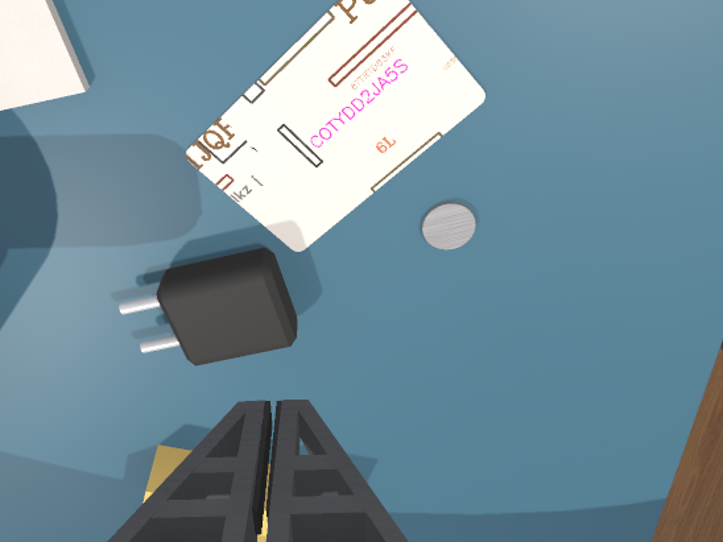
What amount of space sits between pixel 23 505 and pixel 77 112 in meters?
0.205

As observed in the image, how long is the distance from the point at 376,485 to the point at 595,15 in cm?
22.3

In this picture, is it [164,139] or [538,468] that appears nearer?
[164,139]

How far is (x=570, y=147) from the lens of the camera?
22.5 cm

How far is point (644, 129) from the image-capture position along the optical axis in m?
0.223

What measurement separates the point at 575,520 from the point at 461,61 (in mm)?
244

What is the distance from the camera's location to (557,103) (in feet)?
0.708

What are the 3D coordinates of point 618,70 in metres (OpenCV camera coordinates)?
(0.080, -0.063, 0.211)

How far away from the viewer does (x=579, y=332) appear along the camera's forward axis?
0.271 meters

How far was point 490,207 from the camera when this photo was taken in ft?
0.776

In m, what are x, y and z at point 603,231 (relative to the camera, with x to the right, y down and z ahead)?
(0.088, -0.014, 0.244)

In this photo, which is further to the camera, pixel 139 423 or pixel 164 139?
pixel 139 423

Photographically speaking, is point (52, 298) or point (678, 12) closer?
point (678, 12)

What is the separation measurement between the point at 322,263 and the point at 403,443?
0.104m

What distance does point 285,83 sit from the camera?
207mm

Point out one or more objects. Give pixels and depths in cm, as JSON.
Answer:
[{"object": "coin", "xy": [449, 226], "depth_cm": 23.8}, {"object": "card", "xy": [338, 114], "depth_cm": 21.4}, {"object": "charger", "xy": [223, 307], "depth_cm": 23.3}]

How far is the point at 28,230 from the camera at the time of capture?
233 millimetres

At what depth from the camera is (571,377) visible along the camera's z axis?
11.20 inches
